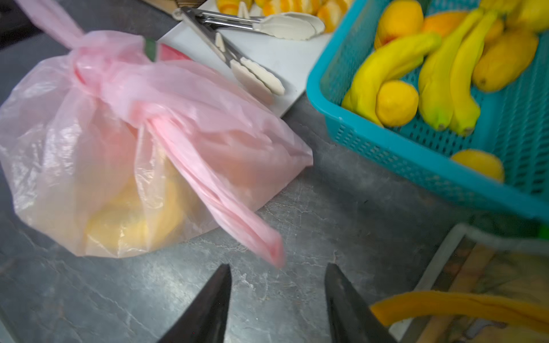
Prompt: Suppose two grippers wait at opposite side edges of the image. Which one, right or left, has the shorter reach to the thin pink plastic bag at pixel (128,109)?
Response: Left

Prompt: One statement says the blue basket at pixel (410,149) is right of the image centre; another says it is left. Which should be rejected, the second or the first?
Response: The second

